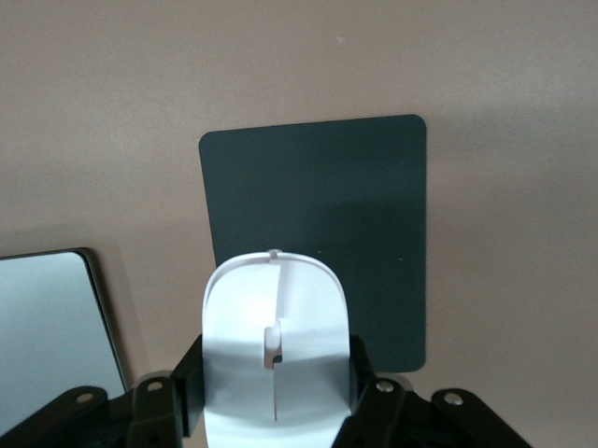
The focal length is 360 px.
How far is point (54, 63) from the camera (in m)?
0.252
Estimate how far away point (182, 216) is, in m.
0.277
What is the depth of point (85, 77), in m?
0.253
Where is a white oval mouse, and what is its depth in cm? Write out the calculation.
Location: (277, 321)
Edge pixels: (203, 350), (348, 348)
Size in pixels = sqrt((348 - 203)^2 + (350 - 348)^2) = 145 px
True size ≈ 5.4 cm
Depth = focal length * true size / size in pixels = 360 * 5.4 / 145 = 13.4 cm
